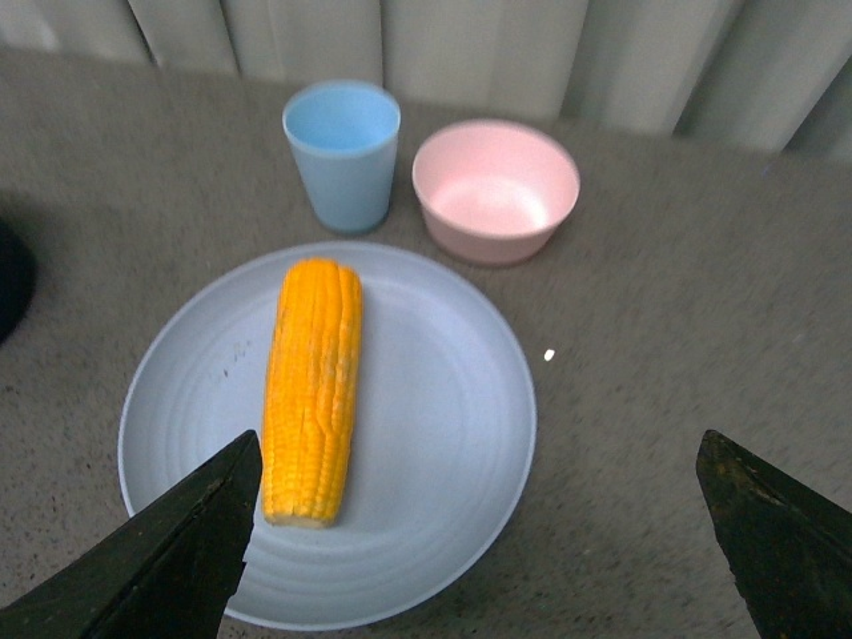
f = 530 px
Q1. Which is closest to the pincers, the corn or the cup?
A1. corn

